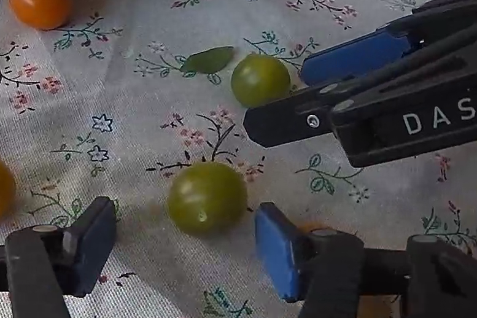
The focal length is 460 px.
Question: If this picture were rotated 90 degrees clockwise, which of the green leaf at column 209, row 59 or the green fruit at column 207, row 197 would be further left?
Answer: the green fruit

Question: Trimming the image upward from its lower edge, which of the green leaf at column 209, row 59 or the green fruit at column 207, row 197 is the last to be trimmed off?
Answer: the green leaf

